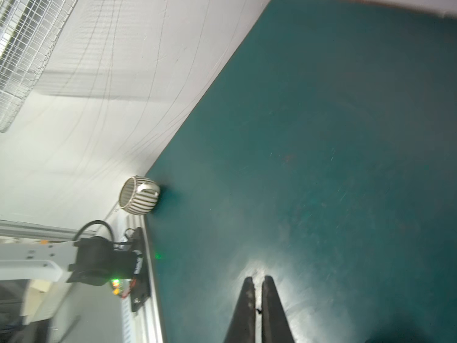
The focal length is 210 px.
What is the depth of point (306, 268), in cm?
30.6
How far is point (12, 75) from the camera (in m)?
0.462
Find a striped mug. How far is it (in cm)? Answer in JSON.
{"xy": [139, 193], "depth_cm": 56.5}
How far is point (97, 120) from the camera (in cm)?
59.4
